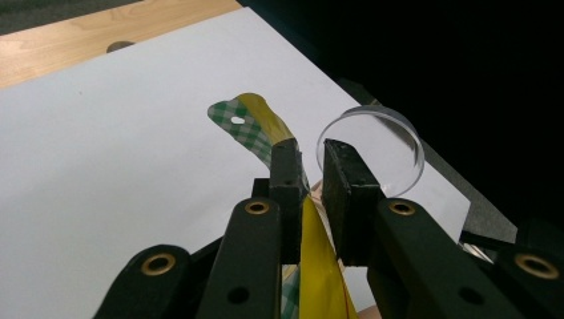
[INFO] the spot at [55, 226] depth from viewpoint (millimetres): 248
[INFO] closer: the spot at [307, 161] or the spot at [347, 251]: spot at [347, 251]
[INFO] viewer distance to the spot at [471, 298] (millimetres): 51
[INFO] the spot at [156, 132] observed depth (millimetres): 327
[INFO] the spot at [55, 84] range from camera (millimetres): 312
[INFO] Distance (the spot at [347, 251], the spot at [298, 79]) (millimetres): 408
